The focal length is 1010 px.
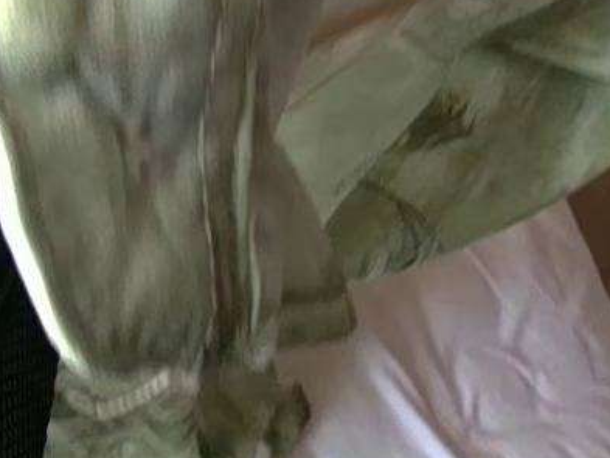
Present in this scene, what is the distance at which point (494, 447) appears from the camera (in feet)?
2.32

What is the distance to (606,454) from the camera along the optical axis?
742 millimetres

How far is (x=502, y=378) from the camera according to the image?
2.411 ft

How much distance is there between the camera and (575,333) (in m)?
0.78
